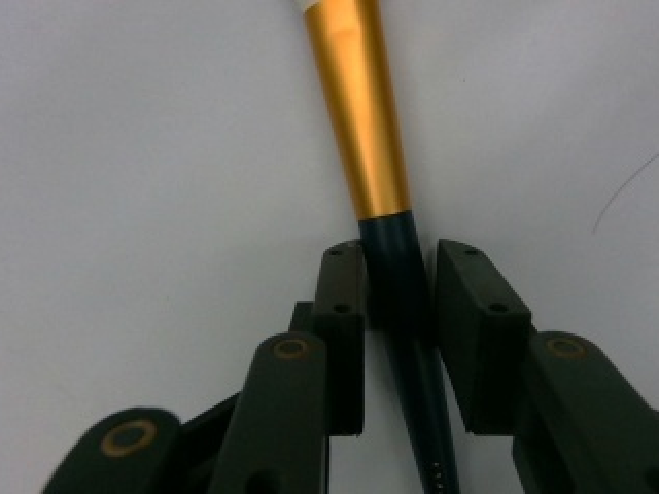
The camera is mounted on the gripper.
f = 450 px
[INFO] spatial distance the black handle near (398,280) to the make-up brush near (361,114): 3cm
[INFO] excess range of the point at (75,151) relative to the point at (530,402): 5cm
[INFO] the point at (75,151) / the point at (596,320) distance: 13cm
[INFO] the make-up brush near (361,114) z distance from camera: 8cm
[INFO] real distance the point at (33,182) to the point at (13,264): 2cm
